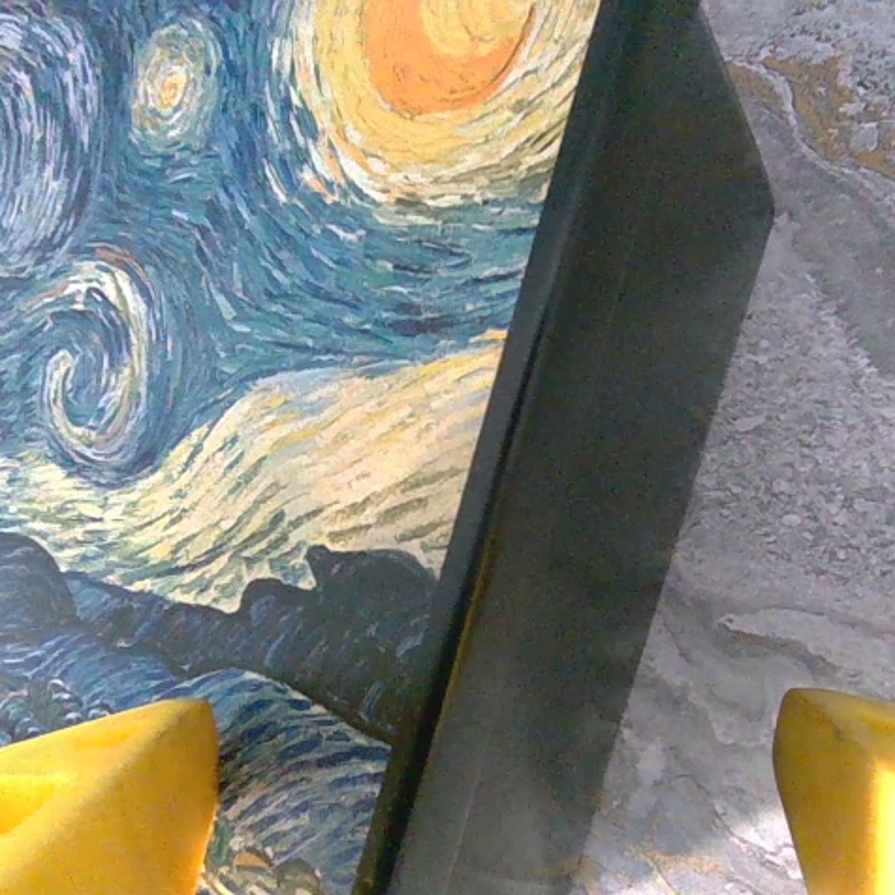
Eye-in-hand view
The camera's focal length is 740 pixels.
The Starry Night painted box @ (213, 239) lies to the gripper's left.
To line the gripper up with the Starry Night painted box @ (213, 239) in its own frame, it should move 1.5 in left and 2.2 in up.
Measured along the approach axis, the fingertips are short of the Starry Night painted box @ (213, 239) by 1.3 in.
